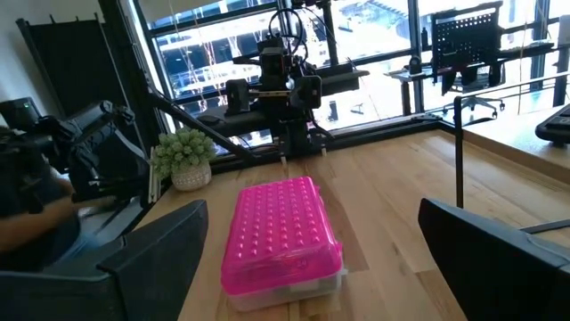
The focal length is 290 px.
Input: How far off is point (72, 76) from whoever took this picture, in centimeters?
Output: Around 200.6 centimeters.
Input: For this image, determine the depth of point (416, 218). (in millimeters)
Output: I'd say 416 millimeters.
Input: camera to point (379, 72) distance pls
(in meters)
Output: Around 3.170 meters.
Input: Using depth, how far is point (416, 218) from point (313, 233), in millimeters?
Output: Roughly 189 millimeters.
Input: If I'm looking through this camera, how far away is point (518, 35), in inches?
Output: I'd estimate 110.6 inches.
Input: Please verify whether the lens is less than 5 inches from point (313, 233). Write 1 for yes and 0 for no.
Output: 0
